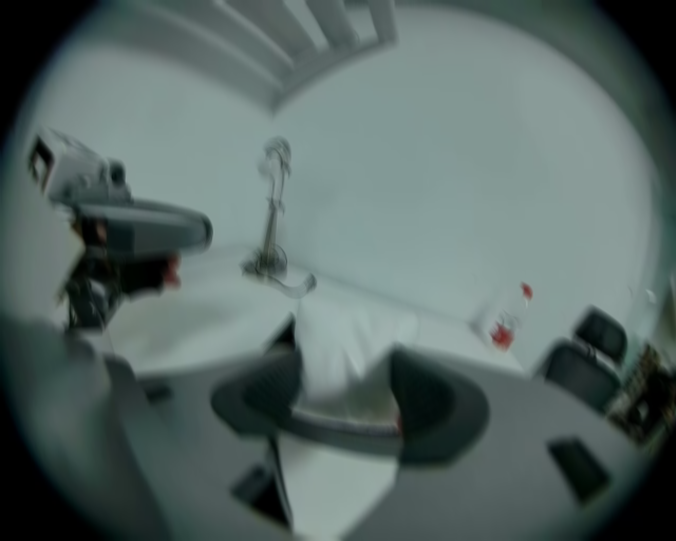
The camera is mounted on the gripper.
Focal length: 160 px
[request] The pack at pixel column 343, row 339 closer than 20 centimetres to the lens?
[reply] Yes.
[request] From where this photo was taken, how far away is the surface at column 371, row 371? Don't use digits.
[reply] Nine centimetres.
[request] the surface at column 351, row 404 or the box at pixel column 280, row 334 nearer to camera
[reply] The surface at column 351, row 404.
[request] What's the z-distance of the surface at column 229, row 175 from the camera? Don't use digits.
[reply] Fifty-four centimetres.
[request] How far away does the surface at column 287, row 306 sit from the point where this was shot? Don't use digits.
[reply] Forty-one centimetres.
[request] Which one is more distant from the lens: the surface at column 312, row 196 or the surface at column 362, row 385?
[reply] The surface at column 312, row 196.
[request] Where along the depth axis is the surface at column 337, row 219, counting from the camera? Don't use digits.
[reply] Fifty-eight centimetres.
